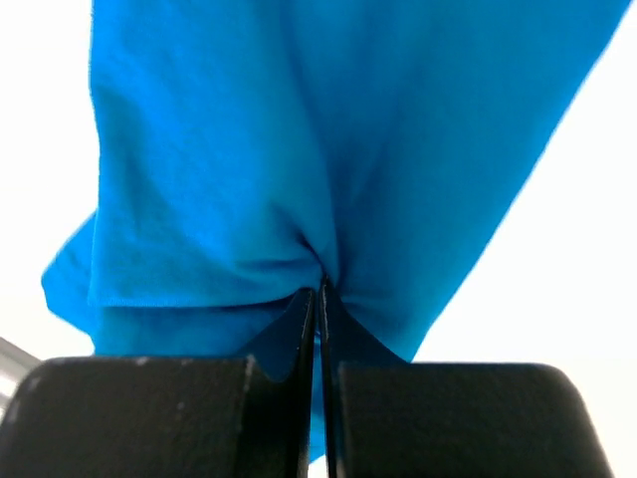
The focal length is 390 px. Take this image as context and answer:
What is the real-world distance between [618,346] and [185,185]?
0.181m

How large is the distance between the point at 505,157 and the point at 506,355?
86 millimetres

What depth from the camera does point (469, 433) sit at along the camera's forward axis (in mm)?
30

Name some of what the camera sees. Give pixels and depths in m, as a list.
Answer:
- cloth (299, 149): 0.125 m

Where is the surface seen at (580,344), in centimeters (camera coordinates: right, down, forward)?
(10.9, 4.3, 15.8)

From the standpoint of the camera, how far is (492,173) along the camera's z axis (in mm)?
129

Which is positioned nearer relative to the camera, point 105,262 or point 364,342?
point 364,342

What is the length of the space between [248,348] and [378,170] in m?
0.073

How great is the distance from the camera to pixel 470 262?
0.472 feet

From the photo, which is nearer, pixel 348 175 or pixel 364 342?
pixel 364 342

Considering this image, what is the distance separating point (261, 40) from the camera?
0.370 ft

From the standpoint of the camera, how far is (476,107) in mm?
119

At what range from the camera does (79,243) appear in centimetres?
15.9

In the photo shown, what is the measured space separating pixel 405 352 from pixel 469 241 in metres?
0.051

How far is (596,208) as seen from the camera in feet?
0.463

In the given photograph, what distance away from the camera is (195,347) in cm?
14.7

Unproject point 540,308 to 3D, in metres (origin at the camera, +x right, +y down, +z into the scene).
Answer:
(0.090, 0.027, 0.155)

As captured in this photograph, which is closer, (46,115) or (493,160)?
(493,160)
